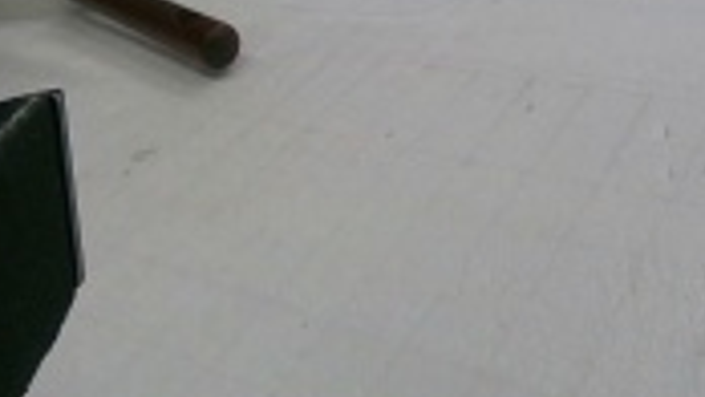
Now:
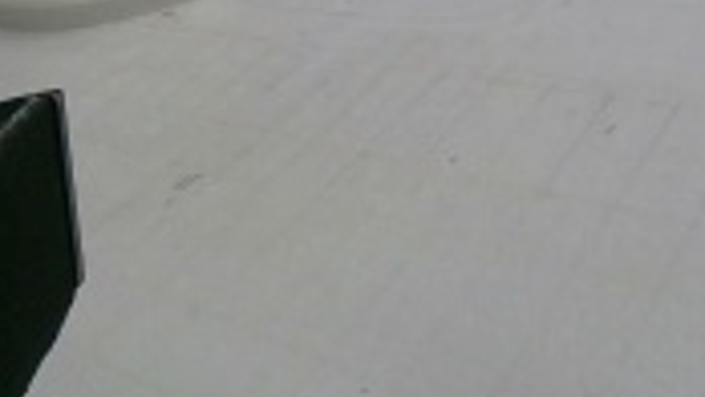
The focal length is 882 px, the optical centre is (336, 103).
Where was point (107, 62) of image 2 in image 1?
[65, 49]
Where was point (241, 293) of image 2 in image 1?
[193, 249]
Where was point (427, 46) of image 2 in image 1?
[368, 36]
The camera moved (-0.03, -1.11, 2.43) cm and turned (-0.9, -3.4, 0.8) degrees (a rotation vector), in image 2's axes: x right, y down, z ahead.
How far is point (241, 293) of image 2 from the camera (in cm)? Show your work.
In image 1: (193, 249)
Lens distortion: small
Without the rotation = (193, 249) rotated by (0.9, 3.4, -0.8) degrees = (248, 235)
Shift in y = 235 - 293 = -58 px
Pixels from centre = 235 - 103 = 132 px
Depth = (focal length × move down - pixels from centre × move ahead) / shift = (882 × (-1.11) - 132 × 2.43) / (-58) = (-979.02 - 320.76) / (-58) = -1299.78 / (-58) = 22.4 cm
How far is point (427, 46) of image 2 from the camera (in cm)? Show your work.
In image 1: (368, 36)
Lens distortion: small
Without the rotation = (368, 36) rotated by (0.9, 3.4, -0.8) degrees = (420, 21)
Shift in y = 21 - 46 = -25 px
Pixels from centre = 21 - 103 = -82 px
Depth = (focal length × move down - pixels from centre × move ahead) / shift = (882 × (-1.11) - (-82) × 2.43) / (-25) = (-979.02 - (-199.26)) / (-25) = -779.76 / (-25) = 31.2 cm
